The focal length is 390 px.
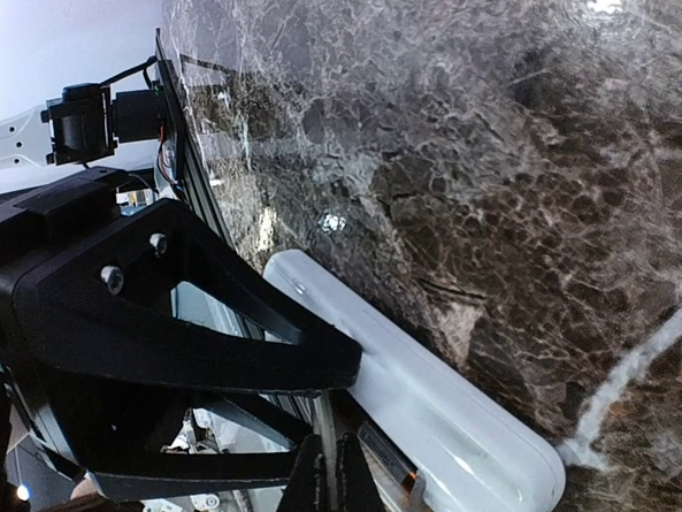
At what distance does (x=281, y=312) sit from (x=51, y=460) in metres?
0.105

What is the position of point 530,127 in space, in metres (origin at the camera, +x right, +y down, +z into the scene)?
(0.035, -0.023, 0.064)

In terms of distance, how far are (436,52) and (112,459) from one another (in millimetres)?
146

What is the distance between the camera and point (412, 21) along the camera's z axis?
0.270 feet

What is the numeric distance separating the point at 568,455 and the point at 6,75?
747 mm

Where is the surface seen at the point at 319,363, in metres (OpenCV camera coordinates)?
(-0.005, 0.025, 0.091)

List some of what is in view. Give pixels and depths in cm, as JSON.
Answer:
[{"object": "remote control", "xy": [456, 410], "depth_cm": 7.9}, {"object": "slim dark battery", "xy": [384, 458], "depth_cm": 9.5}]

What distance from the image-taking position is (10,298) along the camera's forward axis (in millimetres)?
65

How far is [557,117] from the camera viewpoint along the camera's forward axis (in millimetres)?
59

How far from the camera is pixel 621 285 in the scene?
54mm

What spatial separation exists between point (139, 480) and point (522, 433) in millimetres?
107

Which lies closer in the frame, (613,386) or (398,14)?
(613,386)

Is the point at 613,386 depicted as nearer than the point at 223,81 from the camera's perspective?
Yes

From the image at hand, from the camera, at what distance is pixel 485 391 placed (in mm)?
85

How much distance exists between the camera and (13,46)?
392 millimetres

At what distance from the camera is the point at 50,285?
69 mm

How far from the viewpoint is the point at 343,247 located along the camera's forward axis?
0.430ft

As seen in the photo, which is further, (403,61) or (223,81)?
(223,81)
